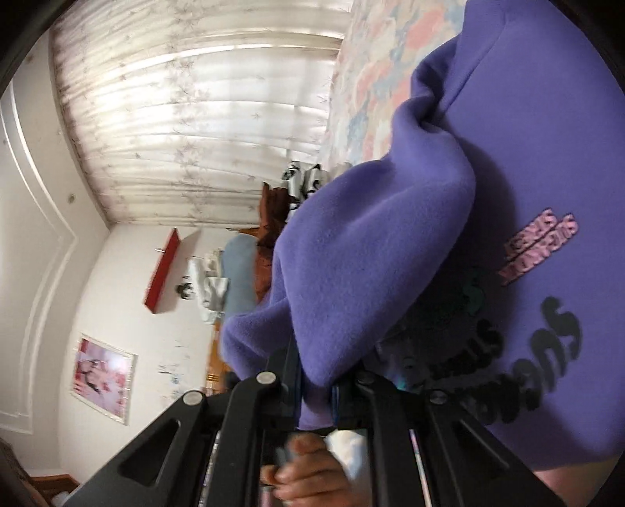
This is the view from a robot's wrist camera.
Compute the depth of the surface at (255, 224) in camera coordinates. Answer in metres. Answer in a sentence. From where the picture was taken, the surface at (255, 224) is about 1.84 meters away.
For this image, determine the depth of the surface at (305, 157). Answer in metres. Answer in a sentence. From the viewpoint of this photo, the surface at (305, 157) is 1.43 meters away.
Need depth of the surface at (306, 75) from the camera. Answer in metres. Answer in a sentence. The surface at (306, 75) sits 0.94 meters from the camera.
How far is it from the surface at (255, 224) over to the surface at (149, 268) (metres)? Answer in a sentence. As the crow flies, the surface at (255, 224) to the surface at (149, 268) is 0.99 meters.
Work out how far the surface at (343, 426) is from the camera's viewpoint. Answer in metres. Answer in a sentence. From the viewpoint of this photo, the surface at (343, 426) is 0.06 meters away.
